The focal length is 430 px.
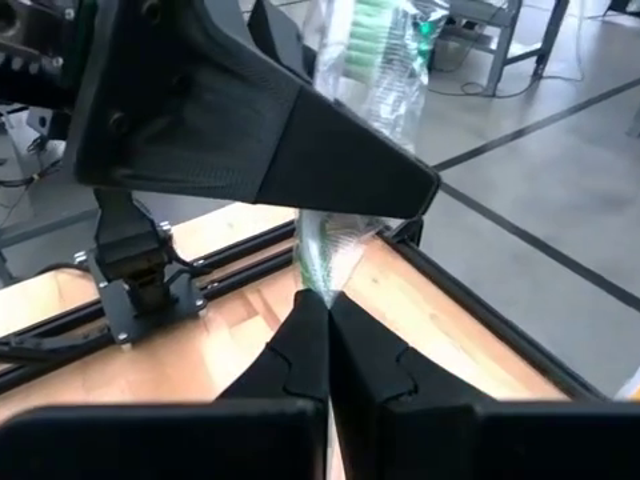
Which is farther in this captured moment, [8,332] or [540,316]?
[540,316]

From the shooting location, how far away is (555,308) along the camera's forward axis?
175.9 centimetres

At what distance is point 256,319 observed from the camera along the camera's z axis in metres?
0.59

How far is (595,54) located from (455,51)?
125.6 cm

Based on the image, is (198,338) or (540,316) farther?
(540,316)

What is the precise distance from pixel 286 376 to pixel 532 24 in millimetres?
4136

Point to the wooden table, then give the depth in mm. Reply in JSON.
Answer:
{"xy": [196, 320], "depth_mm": 585}

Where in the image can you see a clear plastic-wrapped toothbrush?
(376, 80)

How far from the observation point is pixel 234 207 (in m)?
0.77

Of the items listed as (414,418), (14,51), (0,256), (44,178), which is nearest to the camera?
(414,418)

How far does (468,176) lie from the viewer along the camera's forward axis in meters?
2.45

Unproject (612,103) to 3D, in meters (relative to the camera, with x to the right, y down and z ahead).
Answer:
(2.013, -0.944, 3.129)

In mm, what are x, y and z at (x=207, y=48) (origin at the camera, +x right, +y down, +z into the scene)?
(-25, -43, 95)

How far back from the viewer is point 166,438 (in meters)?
0.03

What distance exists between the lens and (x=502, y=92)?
3276 millimetres

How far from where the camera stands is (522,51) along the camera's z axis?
3232mm

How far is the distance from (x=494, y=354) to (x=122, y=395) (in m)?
0.46

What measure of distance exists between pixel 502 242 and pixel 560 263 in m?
0.25

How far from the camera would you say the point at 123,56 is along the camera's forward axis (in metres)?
0.09
